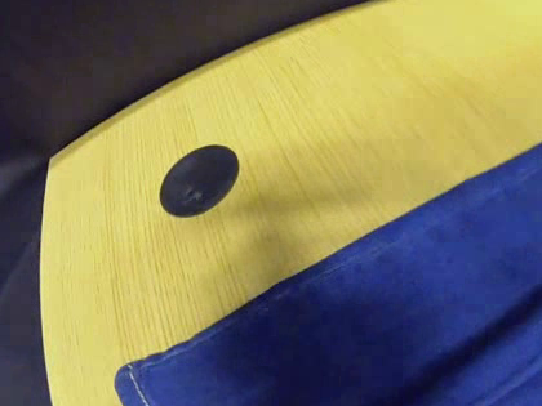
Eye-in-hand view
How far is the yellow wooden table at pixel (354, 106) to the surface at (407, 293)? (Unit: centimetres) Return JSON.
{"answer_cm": 11.4}
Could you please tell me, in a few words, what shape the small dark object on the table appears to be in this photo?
Round or oval
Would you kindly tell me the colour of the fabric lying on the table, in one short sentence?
The fabric is blue.
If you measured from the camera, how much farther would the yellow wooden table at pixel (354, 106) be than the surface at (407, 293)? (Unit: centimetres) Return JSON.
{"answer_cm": 6.1}
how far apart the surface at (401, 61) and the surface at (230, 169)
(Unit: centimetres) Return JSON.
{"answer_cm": 11.7}
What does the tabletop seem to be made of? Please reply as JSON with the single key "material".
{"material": "wood"}
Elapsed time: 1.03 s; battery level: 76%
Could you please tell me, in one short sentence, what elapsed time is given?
The elapsed time given is 1.03 s.
